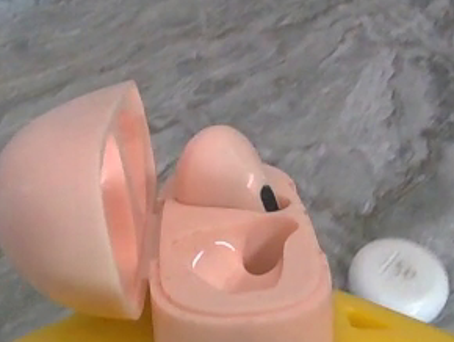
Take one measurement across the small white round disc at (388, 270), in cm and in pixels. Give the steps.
True size ≈ 4.8 cm
Opposite edges: (355, 256), (448, 295)
Size in the image = √((448 - 355)² + (295 - 256)²) = 101 px
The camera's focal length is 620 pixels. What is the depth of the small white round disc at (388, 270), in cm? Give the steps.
Distance = focal length × true size / size in the image = 620 × 4.8 / 101 = 29.5 cm
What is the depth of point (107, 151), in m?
0.08
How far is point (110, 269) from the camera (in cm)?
6.3
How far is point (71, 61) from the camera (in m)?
0.52
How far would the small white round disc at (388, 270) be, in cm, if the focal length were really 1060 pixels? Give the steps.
Distance = focal length × true size / size in the image = 1060 × 4.8 / 101 = 50.4 cm
